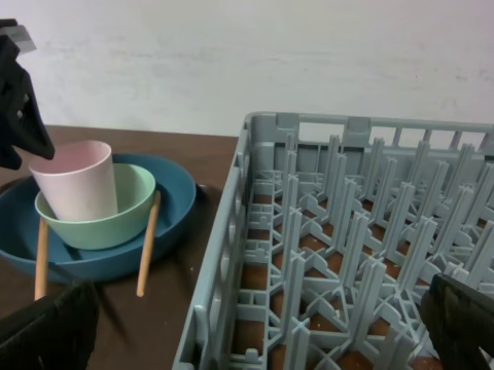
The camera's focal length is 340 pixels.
Prompt: Under 550 millimeters from my fingertips to the pink cup near (74,178)?
a) Yes
b) No
Response: a

